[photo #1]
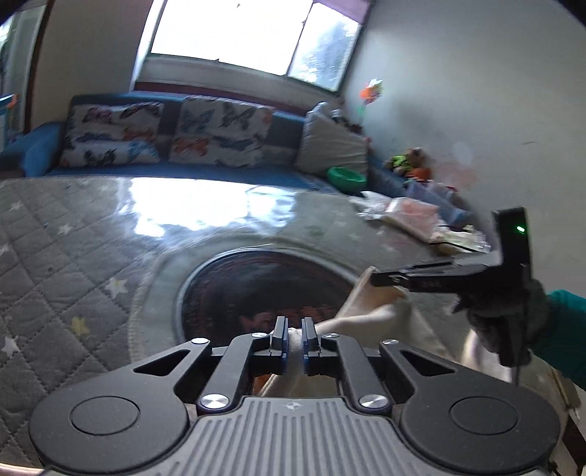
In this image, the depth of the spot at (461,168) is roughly 64.1 inches.
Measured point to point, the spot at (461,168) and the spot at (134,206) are 78.9 inches apart.
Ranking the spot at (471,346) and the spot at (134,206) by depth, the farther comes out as the spot at (134,206).
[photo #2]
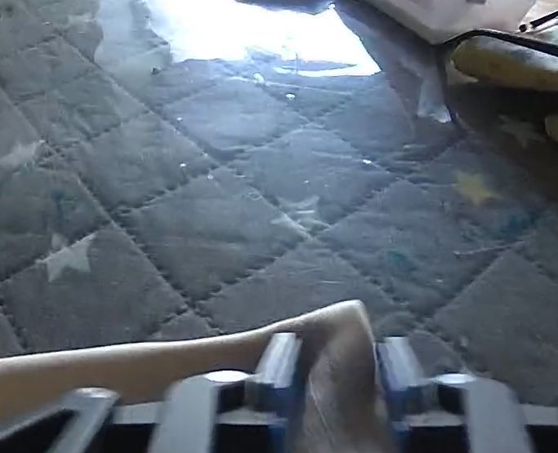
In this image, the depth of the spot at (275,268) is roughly 8.4 inches.
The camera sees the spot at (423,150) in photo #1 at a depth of 74.5 inches.
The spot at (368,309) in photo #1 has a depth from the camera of 12.7 inches.
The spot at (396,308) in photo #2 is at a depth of 7.9 inches.
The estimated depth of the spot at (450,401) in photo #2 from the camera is 3.8 inches.
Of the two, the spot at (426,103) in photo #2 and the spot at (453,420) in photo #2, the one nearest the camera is the spot at (453,420) in photo #2.
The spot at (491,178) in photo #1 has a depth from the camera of 55.9 inches.
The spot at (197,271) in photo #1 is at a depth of 11.7 inches.
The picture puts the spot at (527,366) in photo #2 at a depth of 7.2 inches.
